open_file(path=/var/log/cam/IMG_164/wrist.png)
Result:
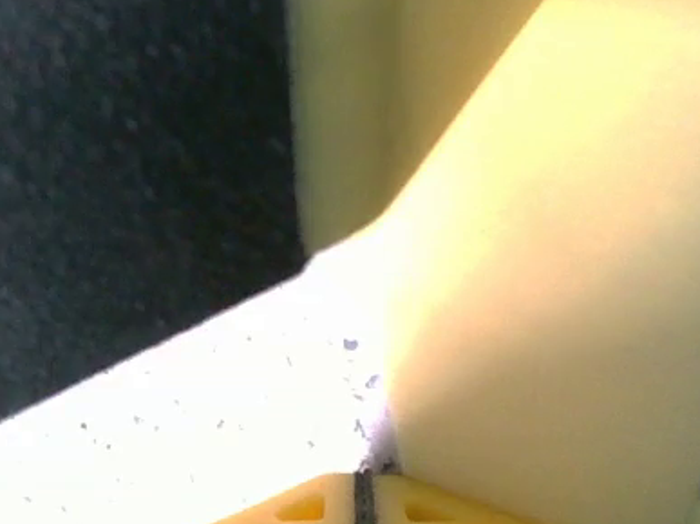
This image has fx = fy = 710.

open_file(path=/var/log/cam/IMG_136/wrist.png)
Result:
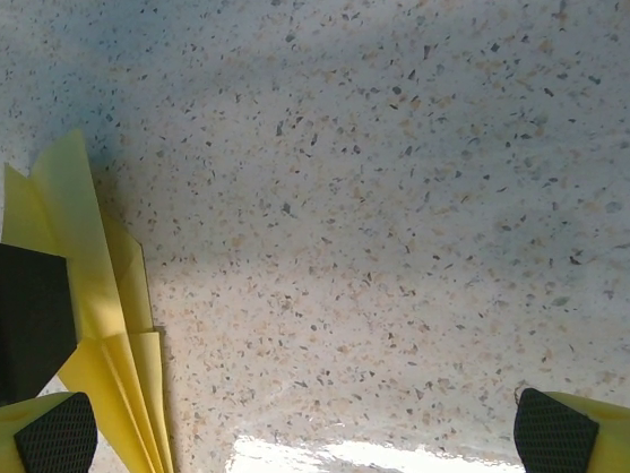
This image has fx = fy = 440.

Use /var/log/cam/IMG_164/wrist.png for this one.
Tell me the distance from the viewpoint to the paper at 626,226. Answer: approximately 6.3 cm
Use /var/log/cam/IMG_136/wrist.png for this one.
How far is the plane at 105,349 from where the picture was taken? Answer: approximately 19.7 cm
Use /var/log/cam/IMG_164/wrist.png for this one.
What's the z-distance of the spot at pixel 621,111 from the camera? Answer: approximately 6.0 cm
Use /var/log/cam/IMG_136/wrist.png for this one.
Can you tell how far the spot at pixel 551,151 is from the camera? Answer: approximately 13.8 cm
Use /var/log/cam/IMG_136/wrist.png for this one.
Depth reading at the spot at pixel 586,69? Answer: approximately 13.6 cm
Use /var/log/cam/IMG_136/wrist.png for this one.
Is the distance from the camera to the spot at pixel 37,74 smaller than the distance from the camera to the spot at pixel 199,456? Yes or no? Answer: no
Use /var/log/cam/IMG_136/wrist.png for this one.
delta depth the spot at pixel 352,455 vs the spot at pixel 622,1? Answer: approximately 2.7 cm
